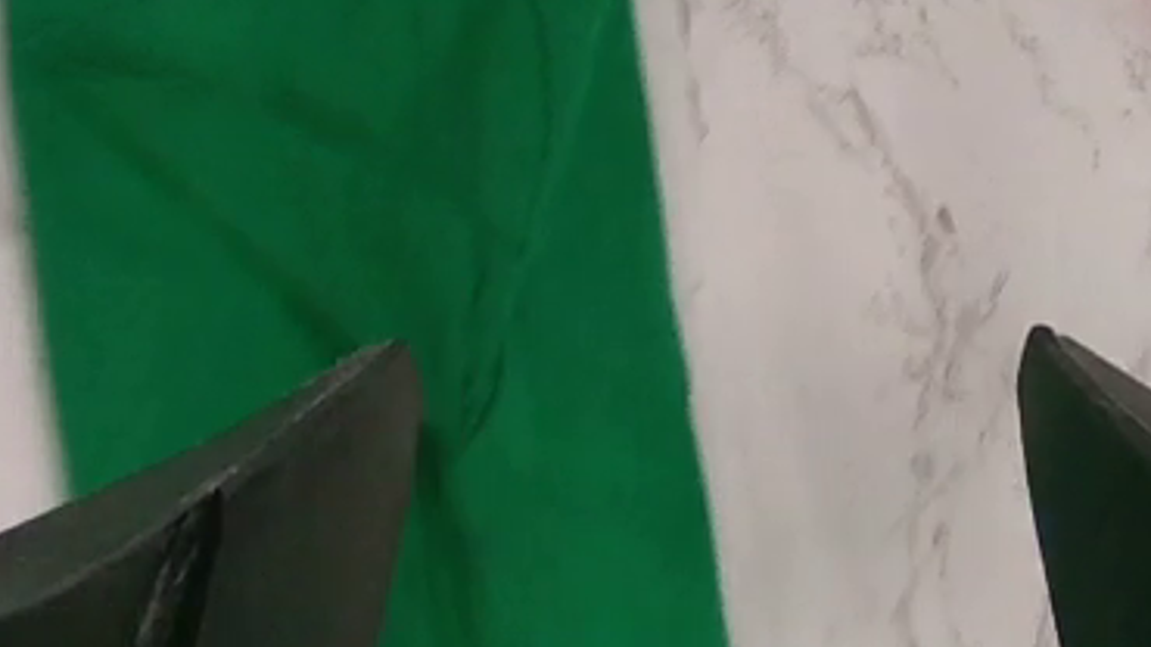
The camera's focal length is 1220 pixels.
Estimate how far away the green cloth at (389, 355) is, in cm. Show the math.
Real size ≈ 21.1 cm
Edge pixels: (58, 400), (672, 318)
Size in pixels = √((672 - 58)² + (400 - 318)²) = 619 px
Distance = focal length · real size / size in pixels = 1220 · 21.1 / 619 = 41.6 cm
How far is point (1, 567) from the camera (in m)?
0.08
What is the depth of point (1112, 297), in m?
0.57
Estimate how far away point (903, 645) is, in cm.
50.8
